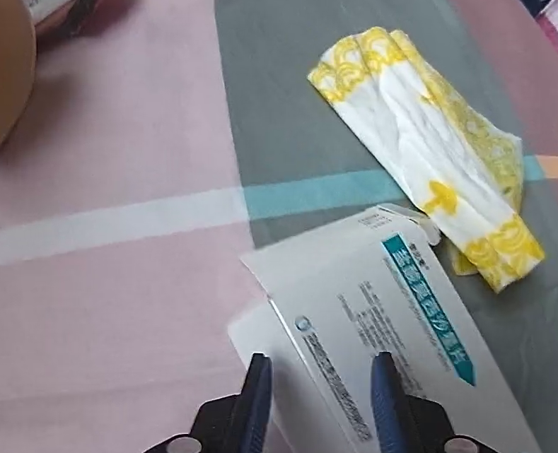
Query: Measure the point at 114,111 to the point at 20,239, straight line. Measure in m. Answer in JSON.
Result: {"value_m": 0.070}
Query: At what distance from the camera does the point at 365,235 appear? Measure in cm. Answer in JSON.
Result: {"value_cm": 14.4}
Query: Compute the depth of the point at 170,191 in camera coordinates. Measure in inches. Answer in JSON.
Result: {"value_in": 6.6}
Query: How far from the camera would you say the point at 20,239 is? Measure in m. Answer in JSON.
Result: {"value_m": 0.151}
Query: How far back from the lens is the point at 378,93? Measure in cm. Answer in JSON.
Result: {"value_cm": 17.7}
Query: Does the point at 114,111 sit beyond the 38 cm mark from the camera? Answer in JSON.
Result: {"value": false}
